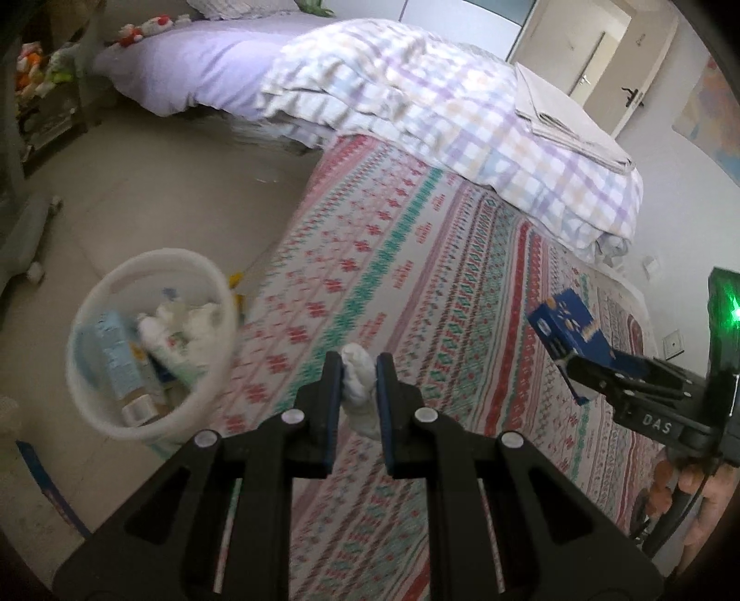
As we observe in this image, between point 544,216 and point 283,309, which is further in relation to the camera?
point 544,216

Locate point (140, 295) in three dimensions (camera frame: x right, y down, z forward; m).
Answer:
(-0.238, 0.005, 0.245)

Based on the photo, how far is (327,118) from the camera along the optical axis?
377 mm

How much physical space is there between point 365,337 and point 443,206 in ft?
0.709

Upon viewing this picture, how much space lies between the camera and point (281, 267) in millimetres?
242

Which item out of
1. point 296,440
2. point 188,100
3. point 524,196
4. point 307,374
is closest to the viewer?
point 296,440

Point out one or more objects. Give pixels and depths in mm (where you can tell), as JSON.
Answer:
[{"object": "crumpled white tissue", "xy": [359, 385], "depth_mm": 115}, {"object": "patterned bedspread", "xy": [416, 259], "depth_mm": 286}, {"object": "folded plaid quilt", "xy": [462, 116], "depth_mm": 321}, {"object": "door", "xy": [596, 60]}, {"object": "folded newspaper", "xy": [569, 119], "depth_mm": 285}, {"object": "white trash bin", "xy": [88, 333]}]

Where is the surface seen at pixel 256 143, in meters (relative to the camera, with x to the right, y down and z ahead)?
(-0.331, -0.480, 0.795)

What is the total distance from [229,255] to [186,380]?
1.346 feet

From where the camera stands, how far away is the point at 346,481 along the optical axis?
16.5 cm

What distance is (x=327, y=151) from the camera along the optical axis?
37.4cm

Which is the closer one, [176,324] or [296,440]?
[296,440]

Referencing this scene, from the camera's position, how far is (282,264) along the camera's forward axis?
24.5 centimetres

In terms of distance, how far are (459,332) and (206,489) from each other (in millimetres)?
245

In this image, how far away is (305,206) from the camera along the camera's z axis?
29.3 centimetres

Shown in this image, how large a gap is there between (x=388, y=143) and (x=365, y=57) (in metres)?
0.148

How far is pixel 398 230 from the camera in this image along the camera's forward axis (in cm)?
30.1

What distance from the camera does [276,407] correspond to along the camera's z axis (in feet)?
0.596
